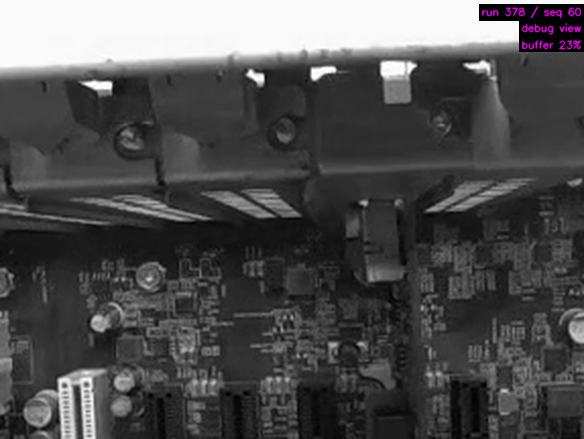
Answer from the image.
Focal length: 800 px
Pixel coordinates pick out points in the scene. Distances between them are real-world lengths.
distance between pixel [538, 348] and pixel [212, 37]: 6.6 inches
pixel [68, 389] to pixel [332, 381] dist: 2.7 inches
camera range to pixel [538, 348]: 8.2 inches
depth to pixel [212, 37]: 2.7 inches
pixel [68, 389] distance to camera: 8.0 inches
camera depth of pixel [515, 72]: 3.7 inches
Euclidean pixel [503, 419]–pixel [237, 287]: 3.2 inches
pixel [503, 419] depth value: 8.2 inches
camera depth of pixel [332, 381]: 8.4 inches
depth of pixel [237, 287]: 8.5 inches
